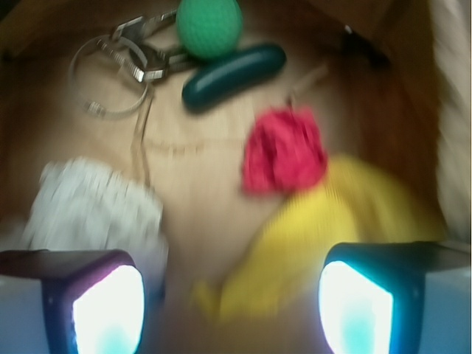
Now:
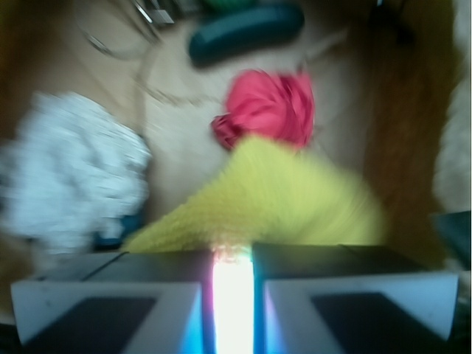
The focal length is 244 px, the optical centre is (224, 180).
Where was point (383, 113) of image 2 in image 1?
[369, 130]
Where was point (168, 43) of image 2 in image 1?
[160, 96]
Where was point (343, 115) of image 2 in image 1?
[334, 137]
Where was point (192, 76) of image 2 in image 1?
[190, 123]
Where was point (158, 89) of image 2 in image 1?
[159, 141]
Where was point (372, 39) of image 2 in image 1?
[348, 65]
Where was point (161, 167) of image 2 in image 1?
[173, 216]
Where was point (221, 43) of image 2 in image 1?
[215, 90]
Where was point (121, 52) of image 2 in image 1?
[117, 110]
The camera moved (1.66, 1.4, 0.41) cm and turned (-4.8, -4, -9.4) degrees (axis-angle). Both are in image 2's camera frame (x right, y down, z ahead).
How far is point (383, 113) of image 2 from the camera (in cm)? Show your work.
In image 1: (369, 130)
Lens distortion: too large to triangulate
Estimated depth ≈ 16.3 cm
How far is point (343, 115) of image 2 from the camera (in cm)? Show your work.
In image 1: (334, 137)
Lens distortion: small
With the camera's turn undone = (334, 137) rotated by (4.8, 4, 9.4) degrees = (365, 135)
Shift in x = 365 − 343 = 22 px
Pixels from centre = 365 − 224 = 141 px
Depth = (focal length × move right − pixels from centre × move ahead) ÷ shift = (244 × 1.66 − 141 × 0.41) ÷ 22 = (405.04 − 57.81) ÷ 22 = 347.23 ÷ 22 = 15.8 cm
